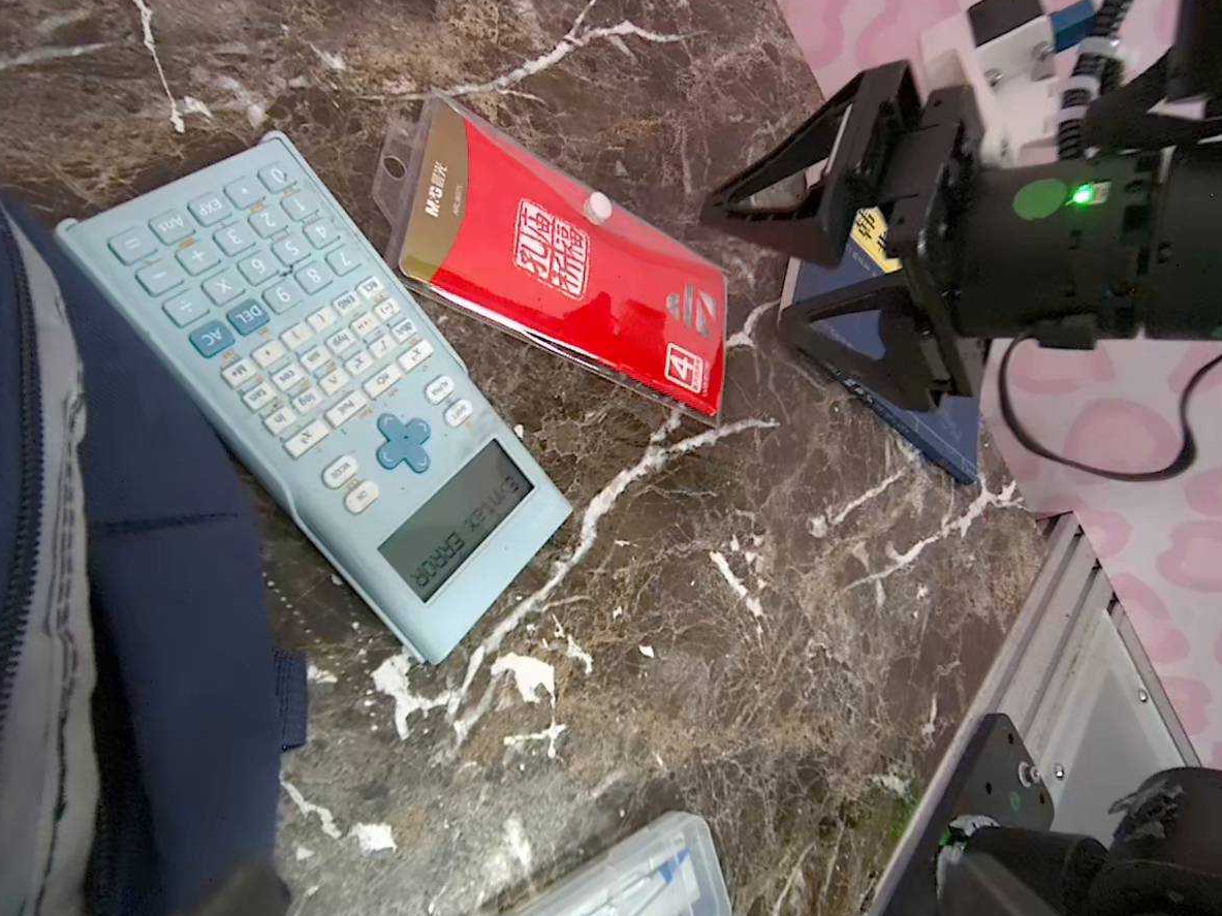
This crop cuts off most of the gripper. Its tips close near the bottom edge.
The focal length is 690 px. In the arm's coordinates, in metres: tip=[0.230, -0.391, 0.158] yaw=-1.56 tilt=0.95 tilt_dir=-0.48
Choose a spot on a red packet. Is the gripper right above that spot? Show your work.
Red packet: at (509, 238)
Spot straight below the gripper: (324, 823)
Error right in the image ≈ 0.045 m
Error up in the image ≈ 0.212 m
Image right, in the arm's axes = (cos(yaw), sin(yaw)) = (cos(-1.56), sin(-1.56)) = (0.011, -1.000)
Image up, in the arm's axes = (-sin(yaw), cos(yaw)) = (1.000, 0.011)
Move = error right × image right + error up × image up = 0.045 × (0.011, -1.000) + 0.212 × (1.000, 0.011) = (0.212, -0.043) m
New position = tip + move = (0.230, -0.391) + (0.212, -0.043) = (0.442, -0.434) m
Length of the move = √(0.212² + (-0.043)²) = 0.216 m
Lined up (within 0.02 m)? 0.216 ≥ 0.02, so no
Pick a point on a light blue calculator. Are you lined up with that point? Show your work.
Light blue calculator: at (233, 259)
Spot straight below the gripper: (324, 823)
Error right in the image ≈ -0.051 m
Error up in the image ≈ 0.157 m
Image right, in the arm's axes = (cos(yaw), sin(yaw)) = (cos(-1.56), sin(-1.56)) = (0.011, -1.000)
Image up, in the arm's axes = (-sin(yaw), cos(yaw)) = (1.000, 0.011)
Move = error right × image right + error up × image up = -0.051 × (0.011, -1.000) + 0.157 × (1.000, 0.011) = (0.156, 0.053) m
New position = tip + move = (0.230, -0.391) + (0.156, 0.053) = (0.386, -0.338) m
Length of the move = √(0.156² + 0.053²) = 0.165 m
Lined up (within 0.02 m)? 0.165 ≥ 0.02, so no
